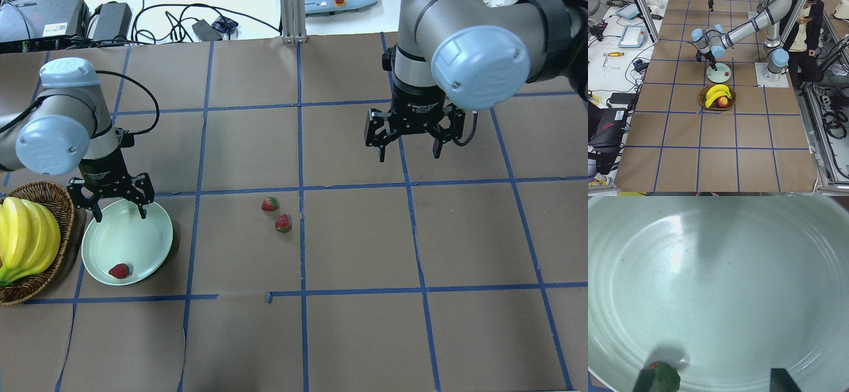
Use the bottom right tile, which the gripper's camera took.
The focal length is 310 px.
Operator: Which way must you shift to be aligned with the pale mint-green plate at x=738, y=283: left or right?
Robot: right
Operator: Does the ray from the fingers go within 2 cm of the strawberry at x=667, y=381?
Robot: No
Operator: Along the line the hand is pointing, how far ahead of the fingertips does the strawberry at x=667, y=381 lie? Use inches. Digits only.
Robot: 2.3
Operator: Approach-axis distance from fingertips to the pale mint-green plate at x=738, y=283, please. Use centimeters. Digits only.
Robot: 3.7
